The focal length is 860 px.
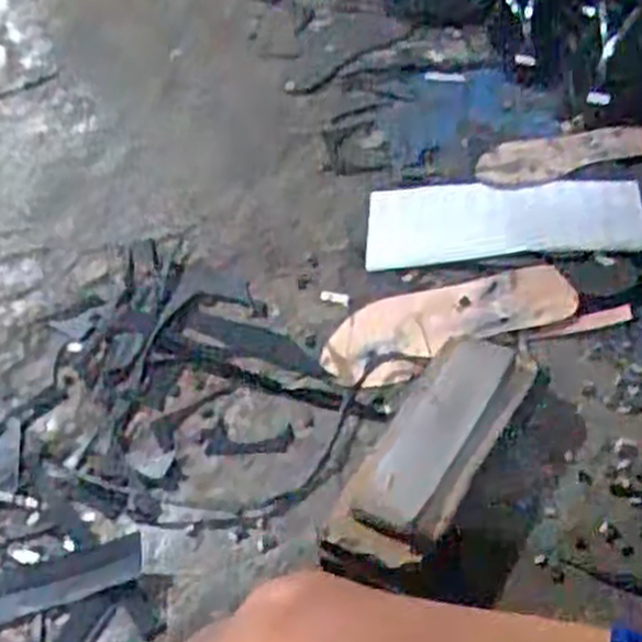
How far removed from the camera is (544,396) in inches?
29.01

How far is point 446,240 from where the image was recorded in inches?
39.27

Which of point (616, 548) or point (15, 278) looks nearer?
point (616, 548)

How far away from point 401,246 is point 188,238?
0.23 m

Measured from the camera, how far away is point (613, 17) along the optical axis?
1075 millimetres

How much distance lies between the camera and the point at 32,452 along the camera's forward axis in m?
0.79

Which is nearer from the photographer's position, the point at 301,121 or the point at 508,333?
the point at 508,333

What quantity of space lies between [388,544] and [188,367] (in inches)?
11.86

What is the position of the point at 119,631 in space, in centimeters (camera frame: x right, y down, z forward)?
(-15.0, 23.3, 63.8)

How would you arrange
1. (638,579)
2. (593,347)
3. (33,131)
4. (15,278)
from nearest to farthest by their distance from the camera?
(638,579) < (593,347) < (15,278) < (33,131)

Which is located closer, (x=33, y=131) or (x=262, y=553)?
(x=262, y=553)

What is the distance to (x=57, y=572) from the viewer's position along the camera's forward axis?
68.9 cm

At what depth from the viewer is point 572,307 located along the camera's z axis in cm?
83.4

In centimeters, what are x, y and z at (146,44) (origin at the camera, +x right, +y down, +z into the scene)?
(-20.7, -33.2, 115.8)

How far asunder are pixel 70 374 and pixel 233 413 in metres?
0.17

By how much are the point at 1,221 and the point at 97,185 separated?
0.637 ft

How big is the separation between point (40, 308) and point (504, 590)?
551 millimetres

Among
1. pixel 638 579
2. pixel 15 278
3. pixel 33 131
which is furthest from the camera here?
pixel 33 131

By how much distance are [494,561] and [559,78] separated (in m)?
0.73

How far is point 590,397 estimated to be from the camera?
2.468 feet

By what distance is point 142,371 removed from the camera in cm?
85.6

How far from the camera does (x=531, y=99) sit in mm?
1141

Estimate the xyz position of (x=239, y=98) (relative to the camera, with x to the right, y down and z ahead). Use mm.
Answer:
(-95, -269, 1142)
